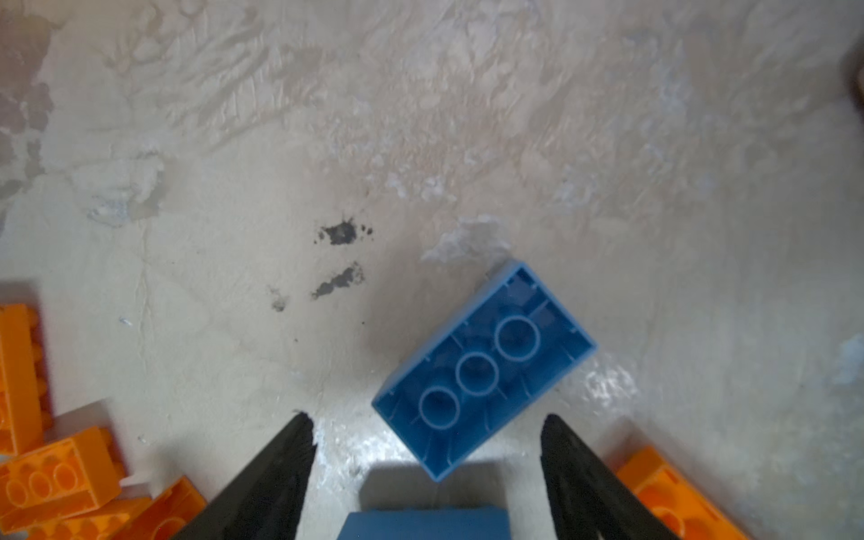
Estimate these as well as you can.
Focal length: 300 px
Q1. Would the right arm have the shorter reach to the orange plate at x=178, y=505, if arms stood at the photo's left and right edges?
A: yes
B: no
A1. B

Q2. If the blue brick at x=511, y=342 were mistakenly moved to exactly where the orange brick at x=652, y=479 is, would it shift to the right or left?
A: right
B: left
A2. A

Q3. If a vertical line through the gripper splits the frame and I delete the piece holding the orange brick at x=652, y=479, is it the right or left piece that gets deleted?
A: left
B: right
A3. B

